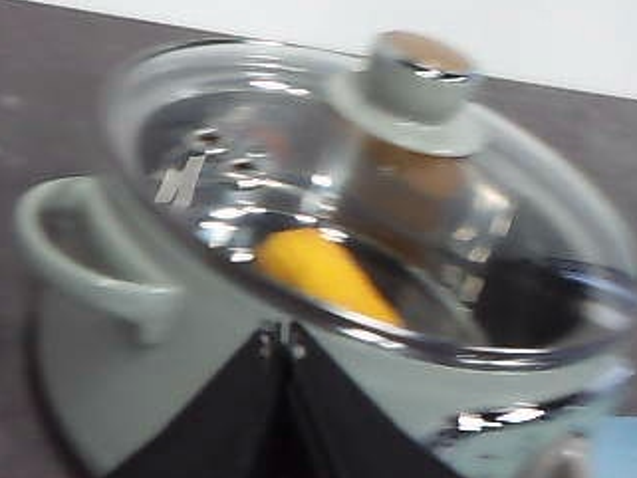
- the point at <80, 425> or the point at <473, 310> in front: point at <80, 425>
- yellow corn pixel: <326, 274>
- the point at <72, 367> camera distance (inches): 14
